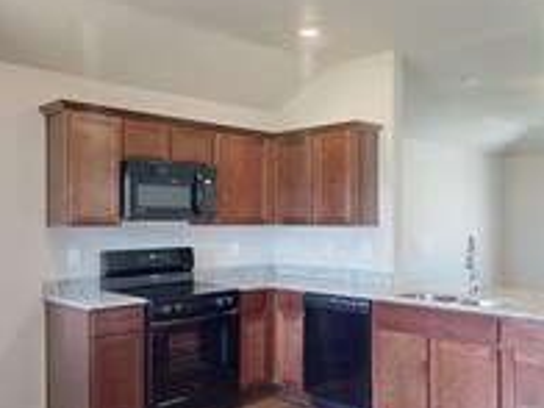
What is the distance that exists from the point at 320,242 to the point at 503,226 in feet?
16.7

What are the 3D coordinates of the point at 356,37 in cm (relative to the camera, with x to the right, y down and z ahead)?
(61, -115, 425)

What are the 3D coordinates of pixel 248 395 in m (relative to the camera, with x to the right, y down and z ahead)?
(-0.16, 1.50, 4.74)

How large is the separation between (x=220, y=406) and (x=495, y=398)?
191 centimetres

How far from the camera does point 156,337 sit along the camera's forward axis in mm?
4029

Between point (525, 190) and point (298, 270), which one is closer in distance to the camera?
point (298, 270)

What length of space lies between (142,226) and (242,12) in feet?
6.00

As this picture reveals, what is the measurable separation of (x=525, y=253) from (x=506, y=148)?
1615 millimetres

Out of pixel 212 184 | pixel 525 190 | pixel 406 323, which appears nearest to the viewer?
pixel 406 323

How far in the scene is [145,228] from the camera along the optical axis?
476 centimetres

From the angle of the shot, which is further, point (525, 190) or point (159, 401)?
point (525, 190)

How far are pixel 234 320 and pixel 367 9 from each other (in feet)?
7.71

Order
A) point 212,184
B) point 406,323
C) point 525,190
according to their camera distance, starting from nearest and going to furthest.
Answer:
point 406,323 < point 212,184 < point 525,190

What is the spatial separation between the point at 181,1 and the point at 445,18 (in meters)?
1.61

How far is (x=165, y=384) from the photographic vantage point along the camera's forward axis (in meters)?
4.05

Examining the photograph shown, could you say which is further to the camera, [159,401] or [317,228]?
[317,228]

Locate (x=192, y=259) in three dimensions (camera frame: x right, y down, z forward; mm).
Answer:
(-617, 459, 5021)

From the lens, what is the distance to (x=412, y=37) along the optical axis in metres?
4.18

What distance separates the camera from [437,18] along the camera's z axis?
3.77m

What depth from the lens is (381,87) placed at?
4622 millimetres

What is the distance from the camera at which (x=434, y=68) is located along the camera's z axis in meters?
4.95

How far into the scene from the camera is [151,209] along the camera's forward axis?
4.31m

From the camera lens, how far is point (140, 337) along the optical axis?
3986 mm
